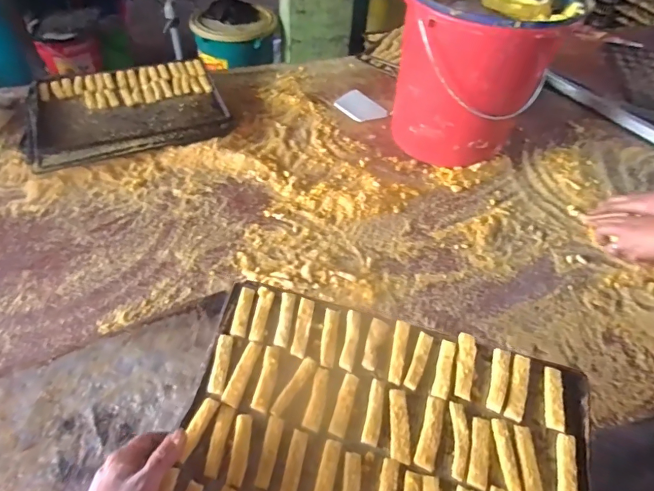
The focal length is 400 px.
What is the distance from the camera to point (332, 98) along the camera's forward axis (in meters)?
1.180

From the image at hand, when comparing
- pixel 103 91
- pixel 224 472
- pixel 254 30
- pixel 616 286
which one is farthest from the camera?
pixel 254 30

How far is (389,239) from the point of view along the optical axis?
0.829 metres

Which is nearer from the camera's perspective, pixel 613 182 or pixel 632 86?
pixel 613 182

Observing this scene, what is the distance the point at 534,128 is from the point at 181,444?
114.0 cm

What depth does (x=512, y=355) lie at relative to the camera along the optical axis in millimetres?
498

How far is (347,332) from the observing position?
0.512m

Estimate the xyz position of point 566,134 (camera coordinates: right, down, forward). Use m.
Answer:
(0.625, -0.289, 1.106)

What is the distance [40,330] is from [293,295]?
0.448m

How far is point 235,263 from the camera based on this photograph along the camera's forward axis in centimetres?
76.1

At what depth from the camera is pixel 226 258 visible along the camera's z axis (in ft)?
2.518

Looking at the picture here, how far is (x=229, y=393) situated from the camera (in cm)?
45.6

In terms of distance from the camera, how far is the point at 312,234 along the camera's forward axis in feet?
2.698

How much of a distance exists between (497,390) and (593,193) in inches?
26.86

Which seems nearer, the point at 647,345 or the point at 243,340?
the point at 243,340

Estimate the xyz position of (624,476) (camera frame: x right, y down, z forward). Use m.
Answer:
(0.962, 0.749, 1.331)

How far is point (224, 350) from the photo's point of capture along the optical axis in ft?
1.600

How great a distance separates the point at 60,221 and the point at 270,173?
1.461ft

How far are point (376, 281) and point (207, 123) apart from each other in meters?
0.573

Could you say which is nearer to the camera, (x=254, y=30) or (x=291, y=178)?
(x=291, y=178)

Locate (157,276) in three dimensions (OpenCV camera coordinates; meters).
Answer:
(-0.315, 0.058, 0.730)

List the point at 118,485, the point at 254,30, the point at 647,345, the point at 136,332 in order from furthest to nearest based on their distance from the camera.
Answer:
the point at 254,30 > the point at 647,345 > the point at 136,332 > the point at 118,485

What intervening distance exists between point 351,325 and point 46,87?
1.040 meters
